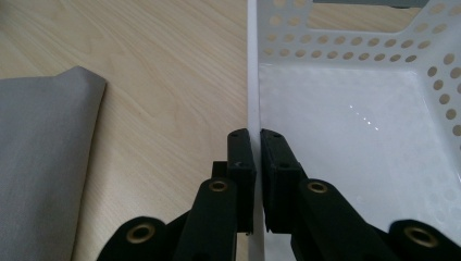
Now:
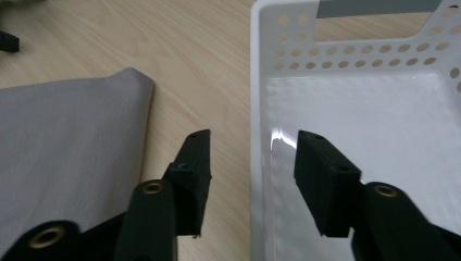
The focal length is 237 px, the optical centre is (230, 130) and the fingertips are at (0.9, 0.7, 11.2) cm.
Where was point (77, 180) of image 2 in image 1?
[10, 182]
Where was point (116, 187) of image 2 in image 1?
[55, 189]
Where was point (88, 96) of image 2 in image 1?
[31, 96]
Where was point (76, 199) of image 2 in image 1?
[7, 202]
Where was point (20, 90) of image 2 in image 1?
out of view
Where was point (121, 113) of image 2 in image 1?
[64, 113]
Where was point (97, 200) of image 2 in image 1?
[31, 202]
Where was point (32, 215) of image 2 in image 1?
out of view
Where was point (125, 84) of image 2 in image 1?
[72, 83]
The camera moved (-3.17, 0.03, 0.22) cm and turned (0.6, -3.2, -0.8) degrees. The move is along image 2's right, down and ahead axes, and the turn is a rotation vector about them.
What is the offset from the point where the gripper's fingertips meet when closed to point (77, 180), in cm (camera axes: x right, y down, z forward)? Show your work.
In image 1: (10, 182)
Lens distortion: small
Without the rotation = (10, 182) rotated by (-0.6, 3.2, 0.8) degrees = (32, 179)
Parallax in x = 32 - 77 = -45 px
Pixels from centre = 32 - 230 = -198 px
Depth = (focal length * move right - pixels from centre * move ahead) / parallax = (237 * (-3.17) - (-198) * 0.22) / (-45) = (-751.29 - (-43.56)) / (-45) = -707.73 / (-45) = 15.7 cm
Right of the camera = (x - centre x) * depth / focal length = (77 - 230) * 15.7 / 237 = -10.1 cm
Down from the camera = (y - centre y) * depth / focal length = (180 - 130) * 15.7 / 237 = 3.3 cm
Offset = (right, down, depth) - fingertips = (-10.1, 3.3, 15.7) - (0.9, 0.7, 11.2) = (-11.0, 2.6, 4.5) cm
Is that point where the fingertips would close? no
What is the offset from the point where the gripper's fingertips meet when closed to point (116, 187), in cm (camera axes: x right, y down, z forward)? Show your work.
In image 1: (55, 189)
Lens distortion: small
Without the rotation = (55, 189) rotated by (-0.6, 3.2, 0.8) degrees = (73, 187)
Parallax in x = 73 - 116 = -43 px
Pixels from centre = 73 - 230 = -157 px
Depth = (focal length * move right - pixels from centre * move ahead) / parallax = (237 * (-3.17) - (-157) * 0.22) / (-43) = (-751.29 - (-34.54)) / (-43) = -716.75 / (-43) = 16.7 cm
Right of the camera = (x - centre x) * depth / focal length = (116 - 230) * 16.7 / 237 = -8.0 cm
Down from the camera = (y - centre y) * depth / focal length = (187 - 130) * 16.7 / 237 = 4.0 cm
Offset = (right, down, depth) - fingertips = (-8.0, 4.0, 16.7) - (0.9, 0.7, 11.2) = (-8.9, 3.3, 5.5) cm
Is that point where the fingertips would close? no
